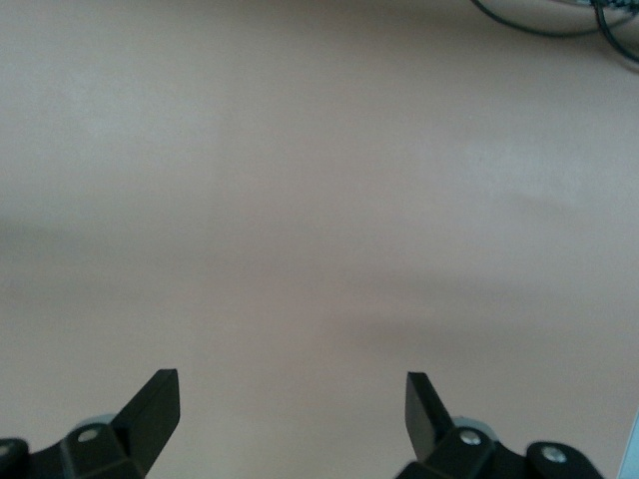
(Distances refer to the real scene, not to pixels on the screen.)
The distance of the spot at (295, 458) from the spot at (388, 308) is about 29 centimeters.
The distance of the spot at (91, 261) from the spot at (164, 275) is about 10 centimeters.
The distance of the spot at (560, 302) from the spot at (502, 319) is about 10 centimeters.
